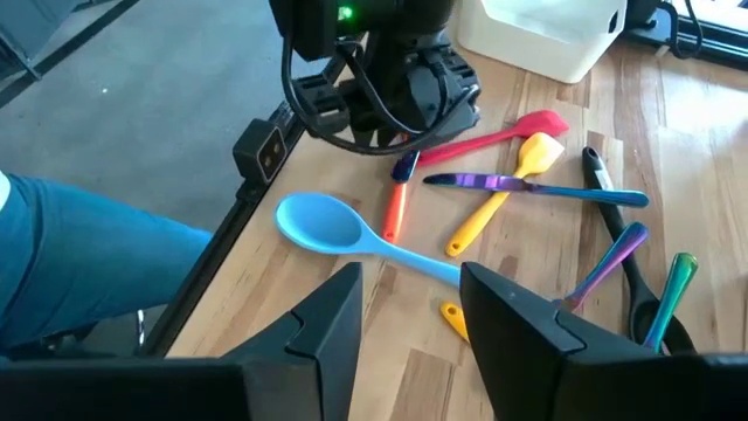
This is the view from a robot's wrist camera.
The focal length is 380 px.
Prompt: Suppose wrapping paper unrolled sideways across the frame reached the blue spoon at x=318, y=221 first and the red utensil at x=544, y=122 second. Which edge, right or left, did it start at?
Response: left

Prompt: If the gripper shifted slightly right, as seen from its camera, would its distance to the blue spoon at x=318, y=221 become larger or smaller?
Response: larger

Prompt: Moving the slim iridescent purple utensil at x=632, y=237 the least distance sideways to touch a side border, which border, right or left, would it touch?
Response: right

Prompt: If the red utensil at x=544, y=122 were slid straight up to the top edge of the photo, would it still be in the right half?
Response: yes

